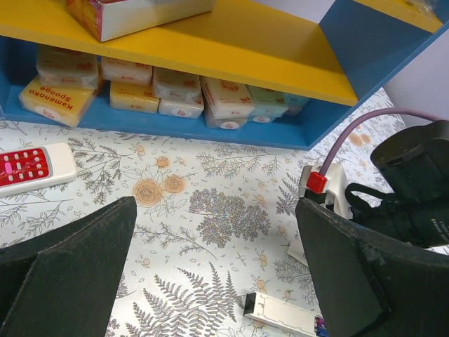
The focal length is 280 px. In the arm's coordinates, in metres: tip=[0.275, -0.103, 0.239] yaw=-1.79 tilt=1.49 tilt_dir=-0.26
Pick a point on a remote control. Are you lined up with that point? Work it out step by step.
Remote control: at (30, 168)
Where the gripper would land if it went straight down: (143, 285)
Gap right in the image ≈ -0.152 m
Gap up in the image ≈ 0.111 m
Image right, in the arm's axes = (cos(yaw), sin(yaw)) = (cos(-1.79), sin(-1.79)) = (-0.217, -0.976)
Image up, in the arm's axes = (-sin(yaw), cos(yaw)) = (0.976, -0.217)
Move = gap right × image right + gap up × image up = -0.152 × (-0.217, -0.976) + 0.111 × (0.976, -0.217) = (0.141, 0.124) m
Target = tip + move = (0.275, -0.103) + (0.141, 0.124) = (0.416, 0.021) m
Distance to move = √(0.141² + 0.124²) = 0.188 m
Lined up (within 0.02 m)? 0.188 ≥ 0.02, so no
